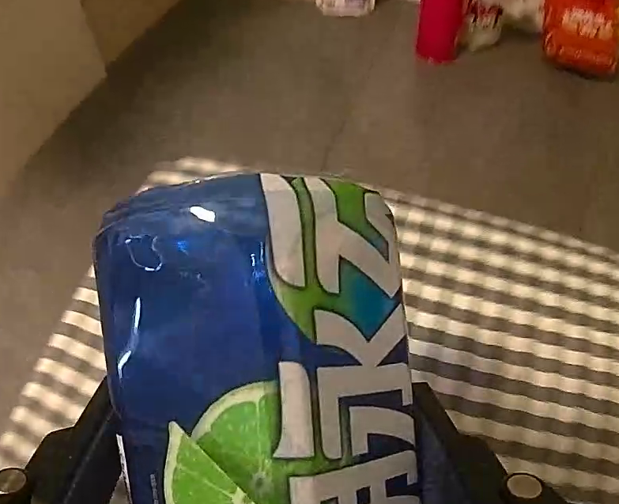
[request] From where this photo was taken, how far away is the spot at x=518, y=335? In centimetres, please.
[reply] 28.7 centimetres
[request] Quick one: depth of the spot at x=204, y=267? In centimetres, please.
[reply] 8.0 centimetres
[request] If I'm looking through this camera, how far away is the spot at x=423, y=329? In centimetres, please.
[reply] 29.2 centimetres
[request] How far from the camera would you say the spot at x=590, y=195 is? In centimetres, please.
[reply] 103.4 centimetres
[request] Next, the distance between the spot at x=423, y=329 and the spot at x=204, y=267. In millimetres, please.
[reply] 235 millimetres
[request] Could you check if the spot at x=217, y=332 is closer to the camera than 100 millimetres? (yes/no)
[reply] Yes
